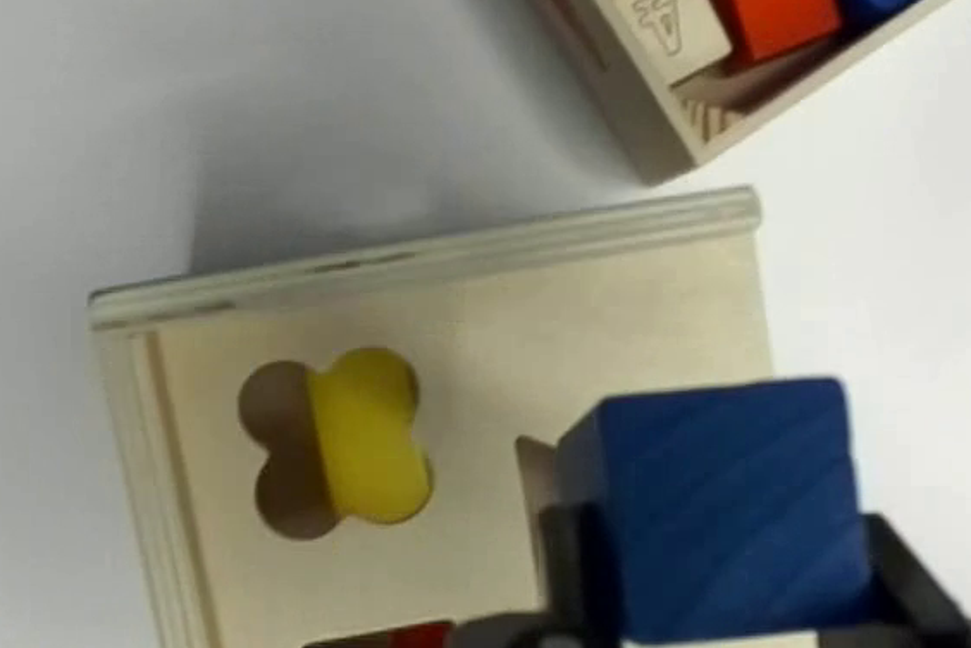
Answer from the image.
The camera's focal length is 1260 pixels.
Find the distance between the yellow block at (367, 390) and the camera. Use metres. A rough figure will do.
0.27 metres
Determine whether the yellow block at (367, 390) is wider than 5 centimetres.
no
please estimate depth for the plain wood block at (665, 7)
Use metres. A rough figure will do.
0.36 metres
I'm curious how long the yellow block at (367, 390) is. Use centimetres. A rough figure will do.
4 centimetres
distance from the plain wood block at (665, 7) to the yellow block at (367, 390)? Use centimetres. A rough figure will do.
17 centimetres
